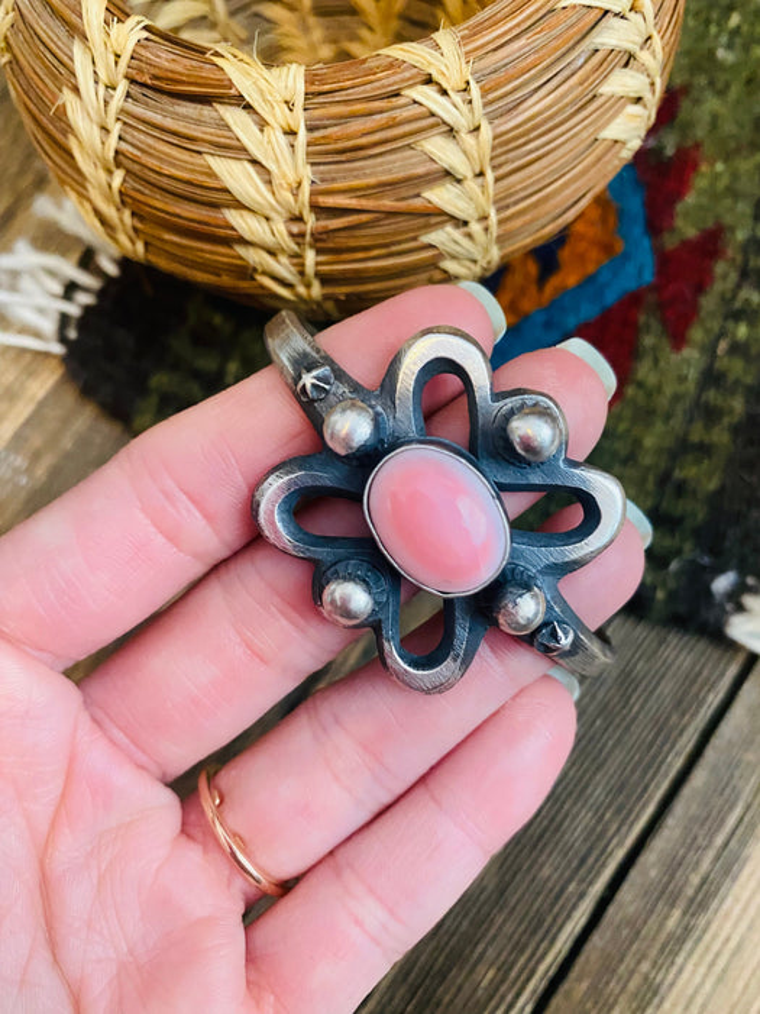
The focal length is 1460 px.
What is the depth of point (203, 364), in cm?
23.1
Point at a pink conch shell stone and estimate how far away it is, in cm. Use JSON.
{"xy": [437, 519], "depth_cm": 18.0}
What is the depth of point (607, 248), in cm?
23.4
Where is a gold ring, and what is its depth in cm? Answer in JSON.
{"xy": [233, 839], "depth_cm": 20.3}
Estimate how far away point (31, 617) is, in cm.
19.9
